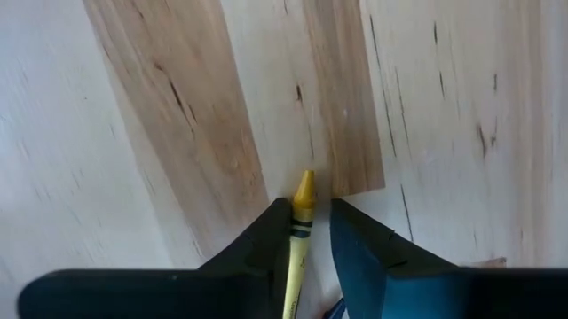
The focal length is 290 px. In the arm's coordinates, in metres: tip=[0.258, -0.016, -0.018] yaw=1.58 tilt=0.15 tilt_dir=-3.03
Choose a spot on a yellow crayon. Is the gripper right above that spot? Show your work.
Yellow crayon: at (302, 232)
Where the gripper would land: (312, 212)
Gap right in the image ≈ -0.004 m
Gap up in the image ≈ -0.005 m
Image right, in the arm's axes = (cos(yaw), sin(yaw)) = (cos(1.58), sin(1.58)) = (-0.009, 1.000)
Image up, in the arm's axes = (-sin(yaw), cos(yaw)) = (-1.000, -0.009)
Move = gap right × image right + gap up × image up = -0.004 × (-0.009, 1.000) + (-0.005) × (-1.000, -0.009) = (0.005, -0.004) m
Target = tip + move = (0.258, -0.016) + (0.005, -0.004) = (0.263, -0.020) m
Length of the move = √(0.005² + (-0.004)²) = 0.006 m
Lined up (within 0.02 m)? 0.006 < 0.02, so yes
